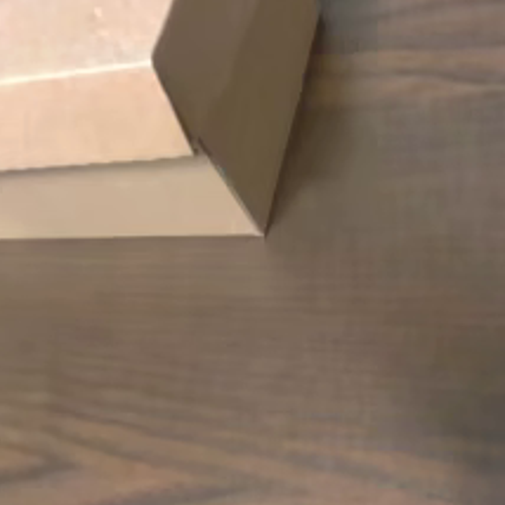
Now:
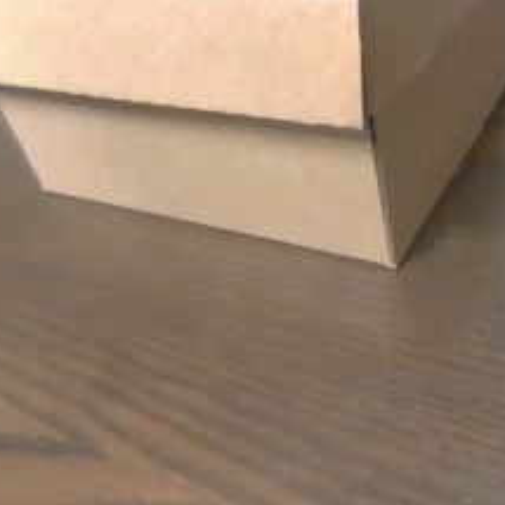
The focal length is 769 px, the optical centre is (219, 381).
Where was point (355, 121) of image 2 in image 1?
[186, 151]
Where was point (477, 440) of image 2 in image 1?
[360, 369]
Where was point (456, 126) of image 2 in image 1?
[277, 95]
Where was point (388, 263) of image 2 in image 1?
[255, 232]
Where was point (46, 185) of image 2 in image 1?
out of view
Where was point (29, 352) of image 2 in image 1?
out of view
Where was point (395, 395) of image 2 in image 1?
[289, 349]
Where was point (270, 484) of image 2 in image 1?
[214, 452]
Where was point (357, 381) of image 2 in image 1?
[257, 345]
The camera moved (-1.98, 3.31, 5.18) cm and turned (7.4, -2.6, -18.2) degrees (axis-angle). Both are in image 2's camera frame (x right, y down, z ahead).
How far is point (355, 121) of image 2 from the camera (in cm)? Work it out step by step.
In image 1: (186, 151)
Lens distortion: small
Without the rotation = (186, 151) rotated by (-7.4, 2.6, 18.2) degrees = (277, 261)
Disparity in y = 261 - 121 = 140 px
Pixels from centre = 261 - 381 = -120 px
Depth = (focal length * move down - pixels from centre * move ahead) / disparity = (769 * 3.31 - (-120) * 5.18) / 140 = (2545.39 - (-621.6)) / 140 = 3166.99 / 140 = 22.6 cm
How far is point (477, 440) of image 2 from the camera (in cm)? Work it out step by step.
In image 1: (360, 369)
Lens distortion: small
Without the rotation = (360, 369) rotated by (-7.4, 2.6, 18.2) degrees = (378, 519)
Disparity in x = 378 - 477 = -99 px
Pixels from centre = 378 - 219 = 159 px
Depth = (focal length * move right - pixels from centre * move ahead) / disparity = (769 * (-1.98) - 159 * 5.18) / (-99) = (-1522.62 - 823.62) / (-99) = -2346.24 / (-99) = 23.7 cm
